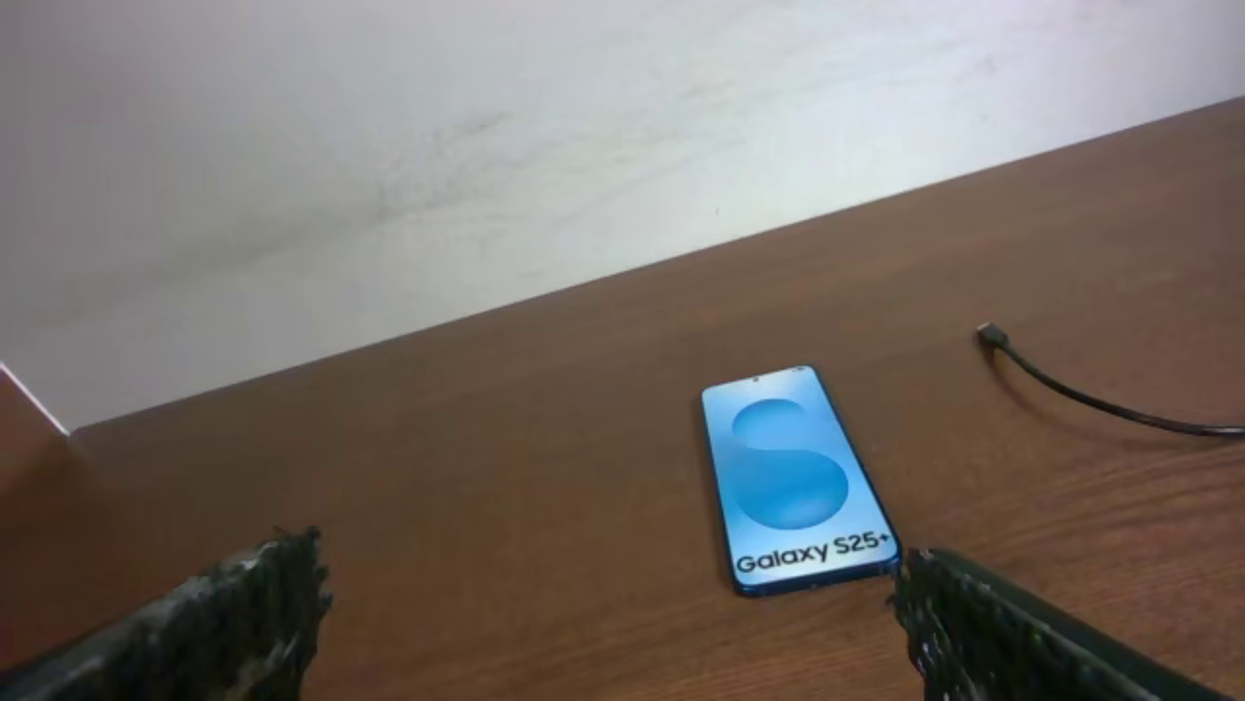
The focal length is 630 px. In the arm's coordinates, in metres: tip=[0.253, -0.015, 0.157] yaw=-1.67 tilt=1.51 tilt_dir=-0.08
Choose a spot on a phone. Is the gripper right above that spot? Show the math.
Phone: at (810, 534)
Spot straight below the gripper: below the picture
Error right in the picture ≈ 0.044 m
Error up in the picture ≈ 0.145 m
Picture right, in the arm's axes = (cos(yaw), sin(yaw)) = (cos(-1.67), sin(-1.67)) = (-0.099, -0.995)
Picture up, in the arm's axes = (-sin(yaw), cos(yaw)) = (0.995, -0.099)
Move = error right · picture right + error up · picture up = 0.044 · (-0.099, -0.995) + 0.145 · (0.995, -0.099) = (0.140, -0.058) m
Goal = tip + move = (0.253, -0.015) + (0.140, -0.058) = (0.393, -0.073) m
Length of the move = √(0.140² + (-0.058)²) = 0.152 m
Lined up (within 0.02 m)? 0.152 ≥ 0.02, so no
